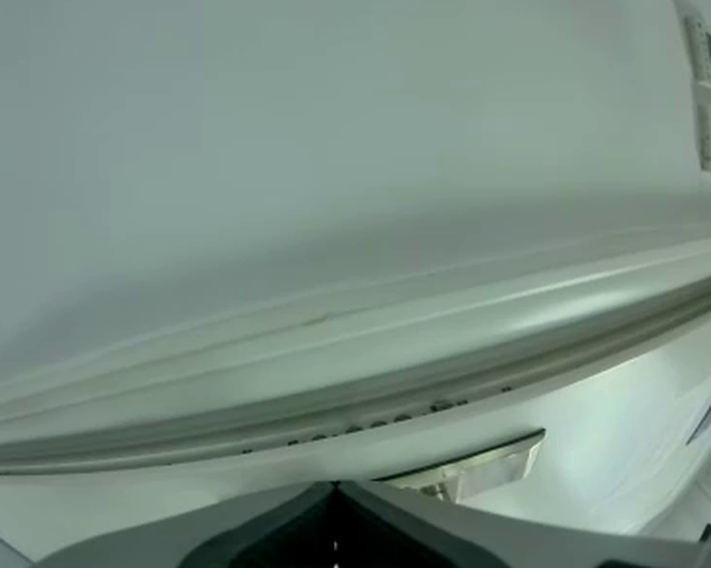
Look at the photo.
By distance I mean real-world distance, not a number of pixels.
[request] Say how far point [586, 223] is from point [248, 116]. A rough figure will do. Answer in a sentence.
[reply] It's about 292 mm.
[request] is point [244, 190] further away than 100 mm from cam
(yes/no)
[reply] yes
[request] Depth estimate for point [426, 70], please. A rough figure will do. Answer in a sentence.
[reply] It's about 189 mm away.
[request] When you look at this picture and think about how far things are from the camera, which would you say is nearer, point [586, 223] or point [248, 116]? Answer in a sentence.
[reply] Point [248, 116] is nearer the lens.
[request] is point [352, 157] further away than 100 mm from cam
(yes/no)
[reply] yes
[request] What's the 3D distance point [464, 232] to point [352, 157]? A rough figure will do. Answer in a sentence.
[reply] The distance is about 100 mm.
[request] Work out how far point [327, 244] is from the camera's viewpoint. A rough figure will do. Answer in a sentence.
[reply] It's roughly 211 mm from the lens.
